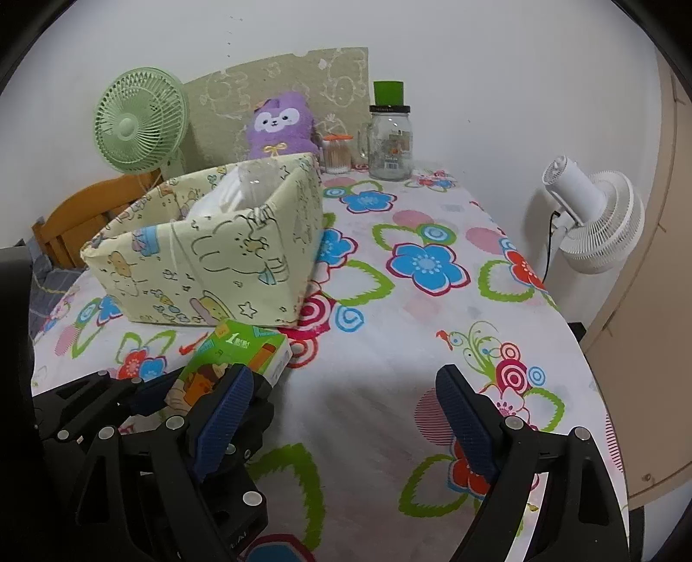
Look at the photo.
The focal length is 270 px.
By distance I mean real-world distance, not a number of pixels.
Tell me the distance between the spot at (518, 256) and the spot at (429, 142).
39.4 cm.

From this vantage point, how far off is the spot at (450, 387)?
10.0 cm.

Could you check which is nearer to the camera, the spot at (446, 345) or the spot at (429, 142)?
The spot at (446, 345).

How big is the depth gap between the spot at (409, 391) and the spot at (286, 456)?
2.7 cm.

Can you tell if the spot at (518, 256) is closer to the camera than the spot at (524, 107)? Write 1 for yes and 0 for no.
1

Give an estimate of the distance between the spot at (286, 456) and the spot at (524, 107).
76.9 cm.

